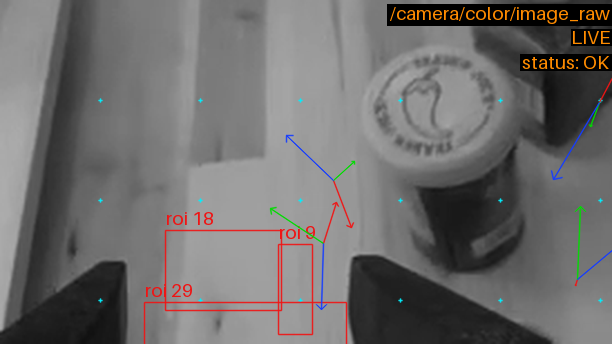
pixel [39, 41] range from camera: 419 mm.
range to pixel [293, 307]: 350 mm.
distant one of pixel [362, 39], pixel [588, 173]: Pixel [362, 39].
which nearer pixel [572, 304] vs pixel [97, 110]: Pixel [572, 304].
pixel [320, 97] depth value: 401 mm.
